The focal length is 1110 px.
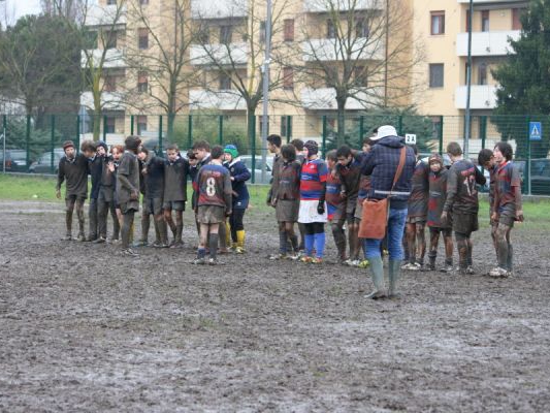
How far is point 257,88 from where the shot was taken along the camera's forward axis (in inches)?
2248

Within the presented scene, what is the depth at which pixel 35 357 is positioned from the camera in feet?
28.1

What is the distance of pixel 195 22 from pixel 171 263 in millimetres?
39950

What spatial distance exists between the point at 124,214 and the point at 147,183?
1.64 meters

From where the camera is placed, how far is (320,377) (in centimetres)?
788

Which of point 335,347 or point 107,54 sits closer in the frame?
point 335,347

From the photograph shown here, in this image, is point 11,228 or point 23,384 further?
point 11,228

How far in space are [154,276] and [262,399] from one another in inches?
285

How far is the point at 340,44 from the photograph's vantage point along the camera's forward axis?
5109 cm

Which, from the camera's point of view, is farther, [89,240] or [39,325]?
[89,240]

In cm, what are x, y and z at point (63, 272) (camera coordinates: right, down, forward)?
(-277, 86, 1459)

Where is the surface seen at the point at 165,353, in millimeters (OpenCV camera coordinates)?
(-865, 1162, 8807)

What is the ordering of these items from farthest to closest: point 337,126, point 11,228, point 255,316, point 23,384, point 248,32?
point 248,32 → point 337,126 → point 11,228 → point 255,316 → point 23,384

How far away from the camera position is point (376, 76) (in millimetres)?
56038

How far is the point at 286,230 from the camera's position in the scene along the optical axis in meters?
16.7

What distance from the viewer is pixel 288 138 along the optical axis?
128ft

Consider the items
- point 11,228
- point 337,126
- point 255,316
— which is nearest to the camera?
point 255,316

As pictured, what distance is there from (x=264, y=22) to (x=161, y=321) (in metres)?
44.6

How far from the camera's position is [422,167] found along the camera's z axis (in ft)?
52.3

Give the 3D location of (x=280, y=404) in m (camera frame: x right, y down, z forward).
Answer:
(0.03, 1.25, 7.05)

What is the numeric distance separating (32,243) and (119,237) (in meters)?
1.63

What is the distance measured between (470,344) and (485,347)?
0.18m

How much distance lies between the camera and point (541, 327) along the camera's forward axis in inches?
406
